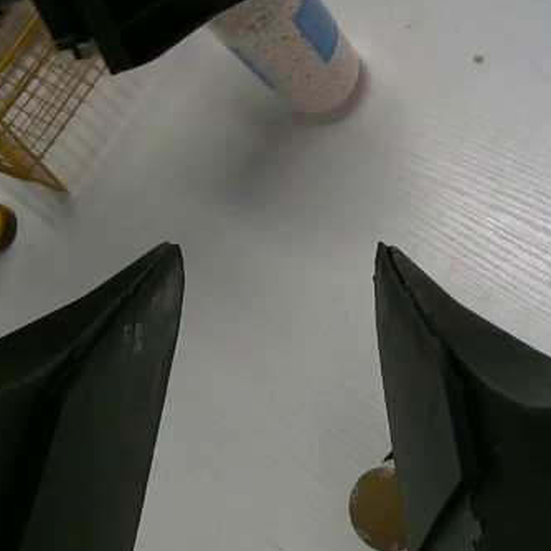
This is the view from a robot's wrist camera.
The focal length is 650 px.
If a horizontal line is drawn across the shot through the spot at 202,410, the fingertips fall above it.
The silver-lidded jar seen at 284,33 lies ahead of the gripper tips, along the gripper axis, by 0.207 metres.
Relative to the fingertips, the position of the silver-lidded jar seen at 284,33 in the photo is higher.
